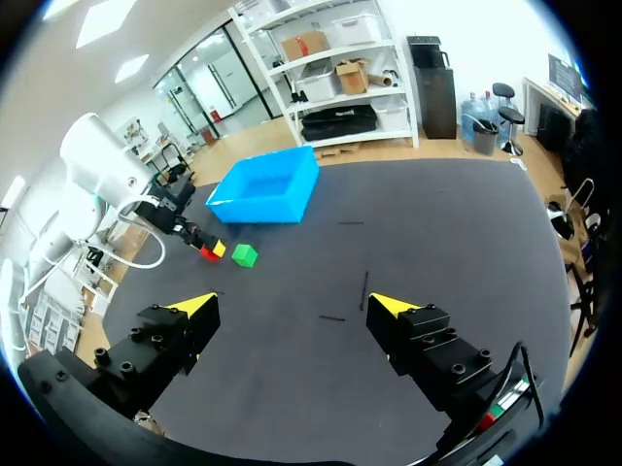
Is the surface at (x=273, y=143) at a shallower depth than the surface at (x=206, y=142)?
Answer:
yes
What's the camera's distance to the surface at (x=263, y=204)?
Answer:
I'd estimate 37.1 cm.
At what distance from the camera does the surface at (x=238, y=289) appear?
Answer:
About 34.1 cm from the camera.
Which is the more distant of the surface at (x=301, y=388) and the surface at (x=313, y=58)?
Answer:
Looks like the surface at (x=313, y=58).
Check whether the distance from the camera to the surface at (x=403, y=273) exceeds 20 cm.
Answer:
yes
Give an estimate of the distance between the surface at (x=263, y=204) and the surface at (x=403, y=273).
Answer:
The distance is about 26.1 cm.
